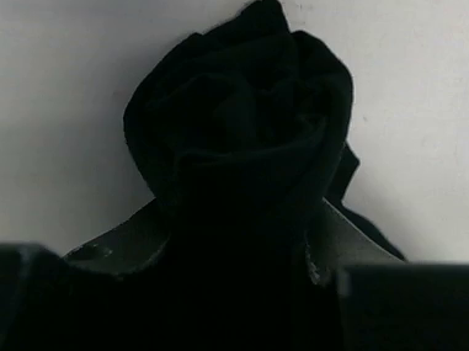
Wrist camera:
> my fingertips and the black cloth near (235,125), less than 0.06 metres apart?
Yes
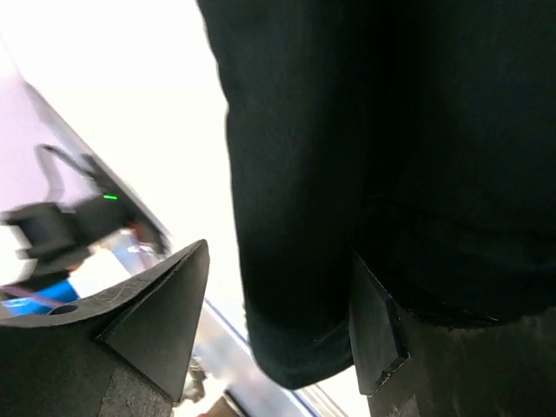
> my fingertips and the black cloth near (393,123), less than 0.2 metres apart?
Yes
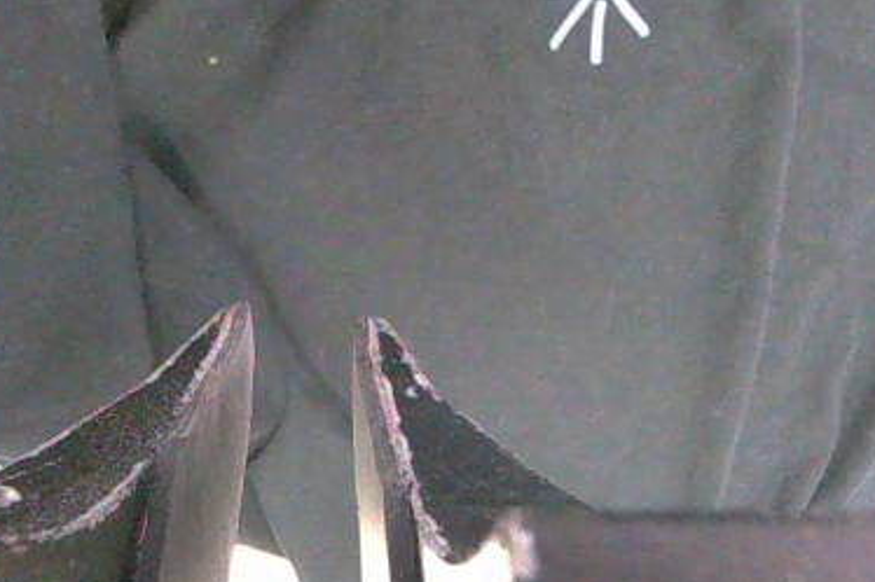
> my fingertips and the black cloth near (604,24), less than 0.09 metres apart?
No
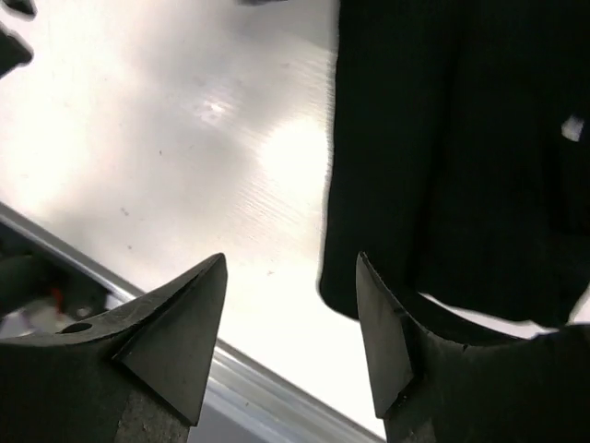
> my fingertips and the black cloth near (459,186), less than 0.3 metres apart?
Yes
